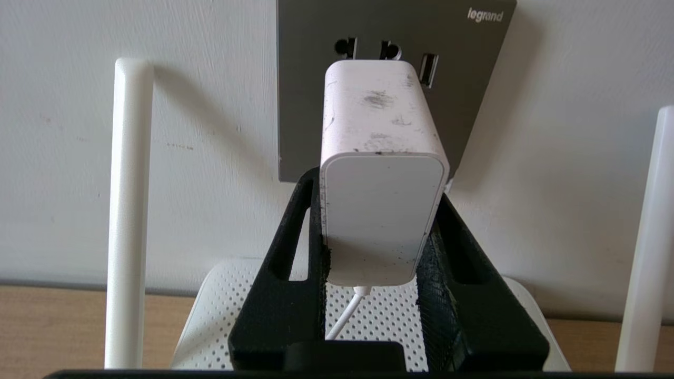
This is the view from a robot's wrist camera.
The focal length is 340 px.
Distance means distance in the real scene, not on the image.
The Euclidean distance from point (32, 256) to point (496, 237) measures 30.3 cm.
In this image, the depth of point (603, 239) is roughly 21.0 cm.
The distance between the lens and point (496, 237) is 21.0 cm.
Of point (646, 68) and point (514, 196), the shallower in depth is point (646, 68).
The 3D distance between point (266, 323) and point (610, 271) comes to 25.9 cm.
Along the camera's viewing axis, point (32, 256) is 22.7 cm out.
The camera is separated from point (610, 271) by 23.1 cm.
